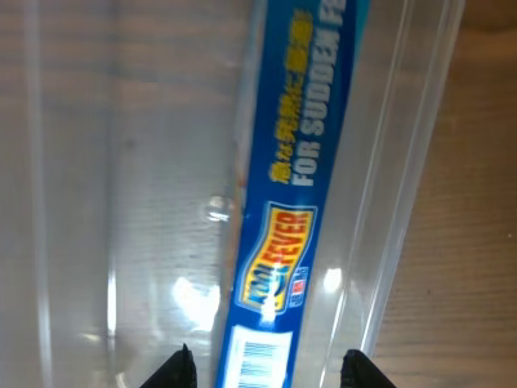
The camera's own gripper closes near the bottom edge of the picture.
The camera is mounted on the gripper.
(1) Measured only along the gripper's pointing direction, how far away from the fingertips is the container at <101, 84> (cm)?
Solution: 14.6 centimetres
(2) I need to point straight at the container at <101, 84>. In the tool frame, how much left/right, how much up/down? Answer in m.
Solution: 0.084 metres left, 0.051 metres up
